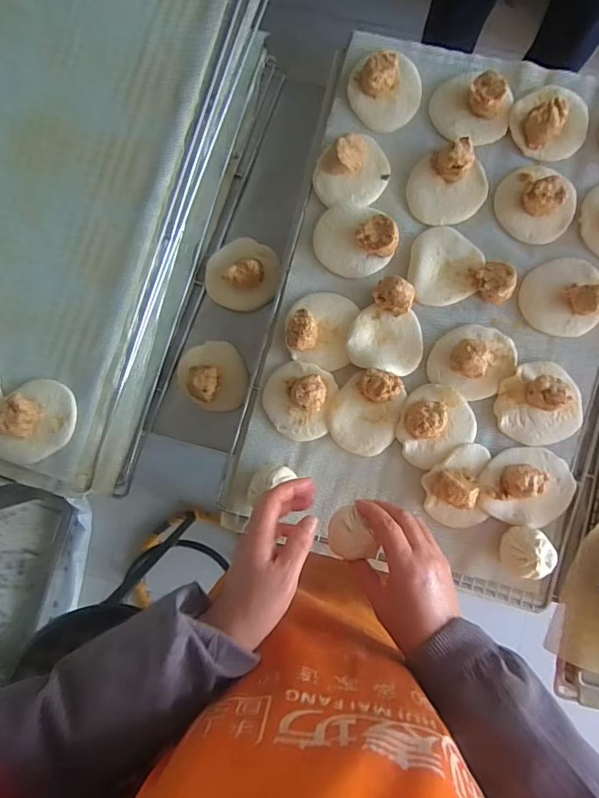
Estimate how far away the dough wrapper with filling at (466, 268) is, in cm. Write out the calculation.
Edge pixels: (407, 273), (517, 273)
Actual size ≈ 12.3 cm
Size in pixels = 517 − 407 = 110 px
Focal length ≈ 450 px
Distance = focal length × actual size ÷ size in pixels = 450 × 12.3 ÷ 110 = 50.3 cm
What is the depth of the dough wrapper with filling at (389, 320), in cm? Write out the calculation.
Edge pixels: (393, 275), (393, 374)
Actual size ≈ 11.1 cm
Size in pixels = 374 − 275 = 99 px
Distance = focal length × actual size ÷ size in pixels = 450 × 11.1 ÷ 99 = 50.5 cm
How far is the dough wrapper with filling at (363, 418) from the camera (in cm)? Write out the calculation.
Edge pixels: (378, 370), (352, 454)
Actual size ≈ 9.9 cm
Size in pixels = √((378 − 352)² + (454 − 370)²) = 88 px
Distance = focal length × actual size ÷ size in pixels = 450 × 9.9 ÷ 88 = 50.6 cm
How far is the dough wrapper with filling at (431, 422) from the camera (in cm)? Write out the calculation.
Edge pixels: (401, 454), (472, 410)
Actual size ≈ 9.2 cm
Size in pixels = √((472 − 401)² + (454 − 410)²) = 84 px
Distance = focal length × actual size ÷ size in pixels = 450 × 9.2 ÷ 84 = 49.3 cm
